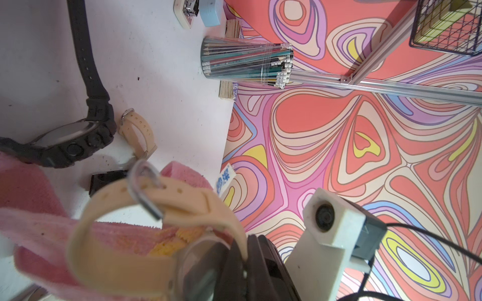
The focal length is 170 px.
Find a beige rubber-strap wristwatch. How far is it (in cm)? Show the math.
Location: (131, 119)
Endpoints: (123, 113), (151, 153)
Apparent size = √((151 − 123)² + (153 − 113)²) = 49 px
Real size ≈ 5.7 cm
Depth = focal length × real size / apparent size = 170 × 5.7 / 49 = 19.8 cm
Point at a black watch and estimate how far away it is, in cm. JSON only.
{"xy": [69, 143], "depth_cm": 12.0}
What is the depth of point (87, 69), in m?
0.144
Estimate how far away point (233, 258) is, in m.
0.074
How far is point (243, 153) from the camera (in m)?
0.710
